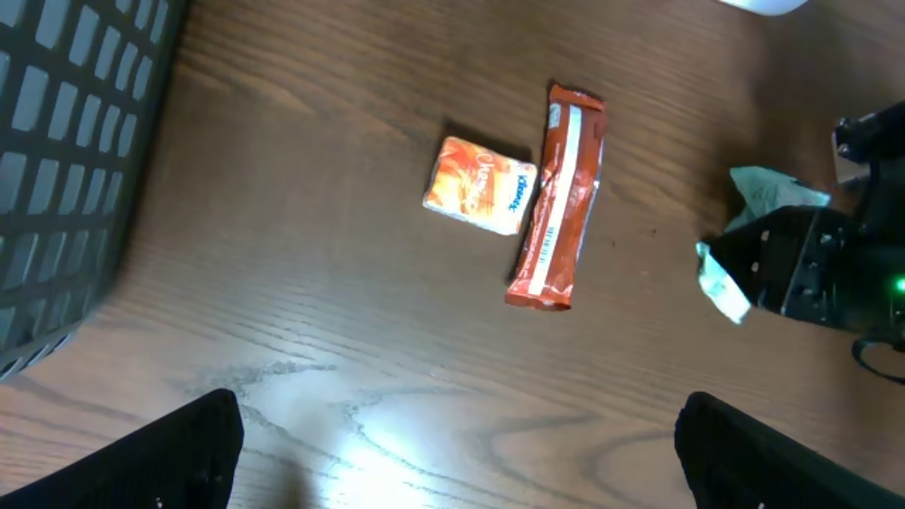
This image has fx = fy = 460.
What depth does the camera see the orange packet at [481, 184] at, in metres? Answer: 0.333
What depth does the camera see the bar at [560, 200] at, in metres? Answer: 0.346
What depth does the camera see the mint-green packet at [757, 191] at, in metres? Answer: 0.377
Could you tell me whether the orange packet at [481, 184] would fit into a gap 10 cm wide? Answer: Yes.
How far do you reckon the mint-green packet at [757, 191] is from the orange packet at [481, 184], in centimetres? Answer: 23.5
